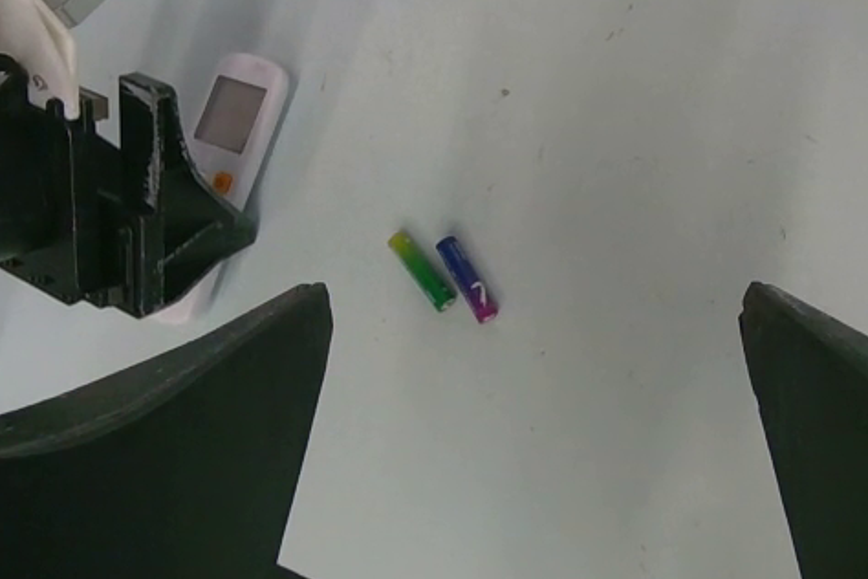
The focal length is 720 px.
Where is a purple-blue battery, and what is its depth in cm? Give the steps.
Position in the image: (464, 273)
Endpoints: (444, 239), (491, 319)
Size in pixels = sqrt((491 - 444)^2 + (319 - 239)^2) = 93 px
True size ≈ 4.4 cm
Distance = focal length * true size / size in pixels = 720 * 4.4 / 93 = 34.1 cm
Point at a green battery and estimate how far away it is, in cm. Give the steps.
Position in the image: (414, 261)
Endpoints: (393, 235), (449, 305)
Size in pixels = sqrt((449 - 393)^2 + (305 - 235)^2) = 90 px
True size ≈ 4.5 cm
Distance = focal length * true size / size in pixels = 720 * 4.5 / 90 = 36.0 cm
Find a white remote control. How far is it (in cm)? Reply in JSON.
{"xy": [235, 127], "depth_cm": 36.8}
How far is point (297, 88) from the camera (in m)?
0.385
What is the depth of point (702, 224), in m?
0.307
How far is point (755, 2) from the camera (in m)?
0.316
